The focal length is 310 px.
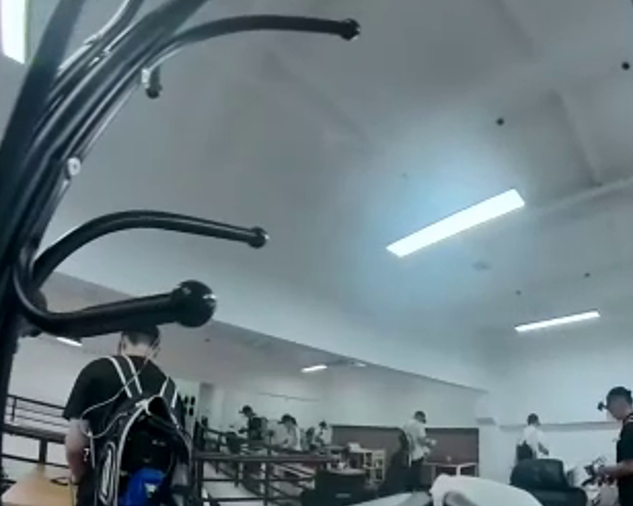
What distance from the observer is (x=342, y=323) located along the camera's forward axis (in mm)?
3512

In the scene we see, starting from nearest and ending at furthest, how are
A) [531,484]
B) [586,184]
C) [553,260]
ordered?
[531,484] → [586,184] → [553,260]

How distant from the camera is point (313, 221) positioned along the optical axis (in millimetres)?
3698

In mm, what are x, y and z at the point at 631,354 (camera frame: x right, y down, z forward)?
(4319, 1184, 2666)

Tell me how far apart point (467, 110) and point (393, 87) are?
588 mm

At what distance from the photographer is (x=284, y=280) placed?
3348mm

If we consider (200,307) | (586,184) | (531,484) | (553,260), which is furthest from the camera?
(553,260)

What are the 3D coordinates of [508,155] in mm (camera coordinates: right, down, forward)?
(1564, -943, 2381)

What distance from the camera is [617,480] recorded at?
973 millimetres

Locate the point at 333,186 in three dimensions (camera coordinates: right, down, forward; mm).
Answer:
(160, -674, 3272)

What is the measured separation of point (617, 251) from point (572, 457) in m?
3.11

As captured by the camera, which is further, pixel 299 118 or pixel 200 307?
pixel 299 118

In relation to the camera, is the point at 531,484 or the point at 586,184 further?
the point at 586,184

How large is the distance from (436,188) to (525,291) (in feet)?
6.99

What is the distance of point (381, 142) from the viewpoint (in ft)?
9.01

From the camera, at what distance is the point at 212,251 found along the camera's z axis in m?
3.06

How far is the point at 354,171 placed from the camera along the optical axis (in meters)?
3.08

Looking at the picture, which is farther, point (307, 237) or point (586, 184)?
point (307, 237)

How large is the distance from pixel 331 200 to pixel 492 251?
1903 mm

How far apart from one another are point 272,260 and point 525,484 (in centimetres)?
298.4

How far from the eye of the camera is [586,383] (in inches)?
120.02

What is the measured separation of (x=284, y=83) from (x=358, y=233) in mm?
1810

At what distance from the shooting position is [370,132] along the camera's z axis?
8.860ft
